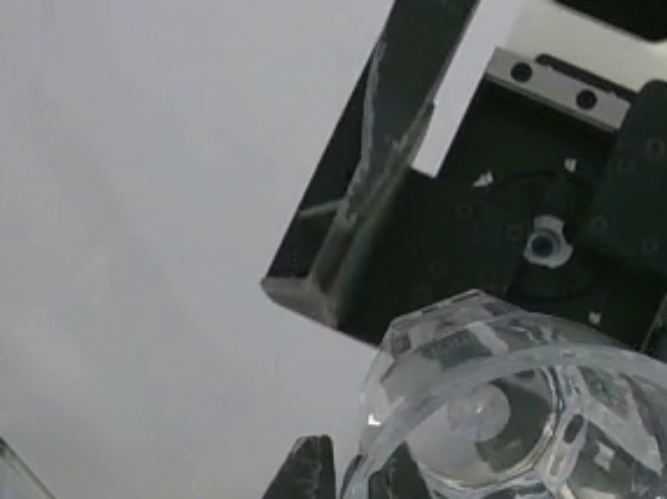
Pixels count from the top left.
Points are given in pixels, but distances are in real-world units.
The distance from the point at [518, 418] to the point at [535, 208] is 11 centimeters.
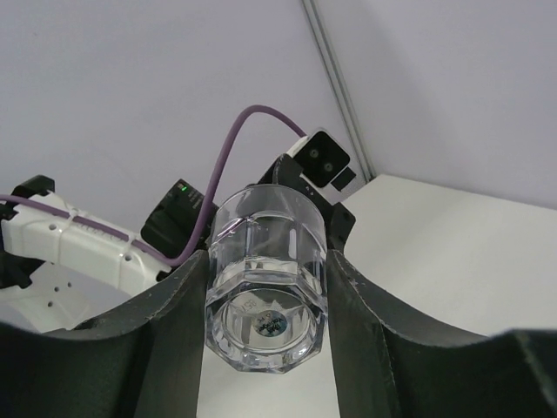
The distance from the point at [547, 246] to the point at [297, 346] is 60 centimeters.
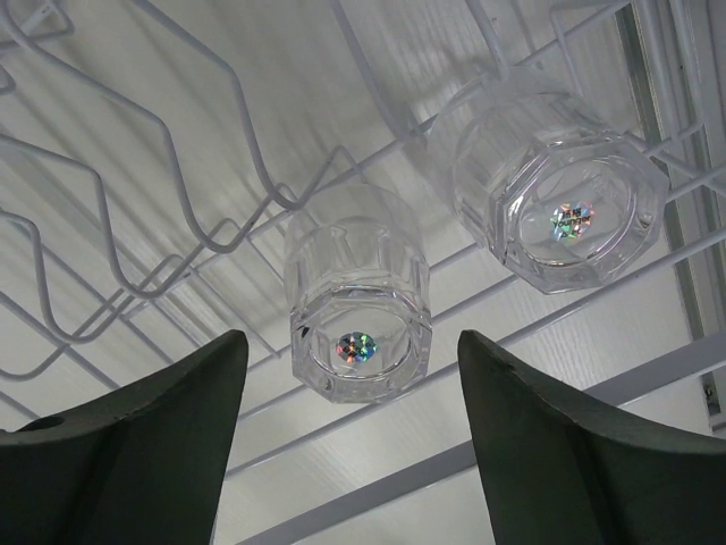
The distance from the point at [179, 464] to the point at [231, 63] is 16 centimeters.
